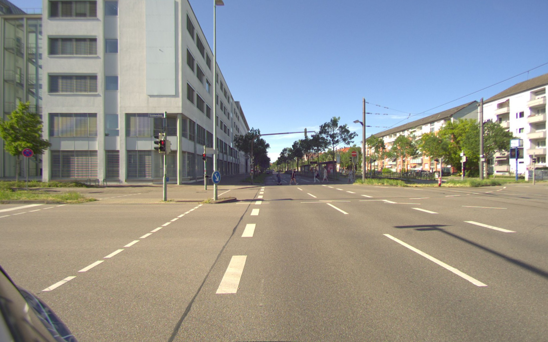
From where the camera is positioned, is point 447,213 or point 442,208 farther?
point 442,208

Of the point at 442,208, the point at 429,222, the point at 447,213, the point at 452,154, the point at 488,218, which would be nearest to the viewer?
the point at 429,222

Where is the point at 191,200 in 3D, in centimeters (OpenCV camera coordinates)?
(-394, 150, 1429)

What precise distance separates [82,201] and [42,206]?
1.59 meters

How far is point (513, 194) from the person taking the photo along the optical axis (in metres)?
16.9

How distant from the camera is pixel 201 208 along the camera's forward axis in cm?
1145

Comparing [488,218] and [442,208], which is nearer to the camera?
[488,218]

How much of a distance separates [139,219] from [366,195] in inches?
507

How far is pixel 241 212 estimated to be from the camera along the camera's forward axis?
10.1 meters

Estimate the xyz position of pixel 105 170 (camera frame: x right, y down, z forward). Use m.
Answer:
(-16.02, 0.07, 27.69)

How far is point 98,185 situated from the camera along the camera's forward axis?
27.3 meters

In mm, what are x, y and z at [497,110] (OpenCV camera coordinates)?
(43400, -10983, 54259)

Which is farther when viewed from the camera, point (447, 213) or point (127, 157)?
point (127, 157)

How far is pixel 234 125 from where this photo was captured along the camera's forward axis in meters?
76.0

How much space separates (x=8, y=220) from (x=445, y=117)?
8097 centimetres

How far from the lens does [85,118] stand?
30.3 m

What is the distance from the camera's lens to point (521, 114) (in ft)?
171

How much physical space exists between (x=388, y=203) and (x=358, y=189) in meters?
10.1

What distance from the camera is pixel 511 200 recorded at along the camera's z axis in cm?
1330

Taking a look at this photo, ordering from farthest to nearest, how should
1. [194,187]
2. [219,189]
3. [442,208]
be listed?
[194,187], [219,189], [442,208]

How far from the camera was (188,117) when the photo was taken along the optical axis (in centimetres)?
2995

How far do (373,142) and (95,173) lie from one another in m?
45.3

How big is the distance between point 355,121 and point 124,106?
22471 mm
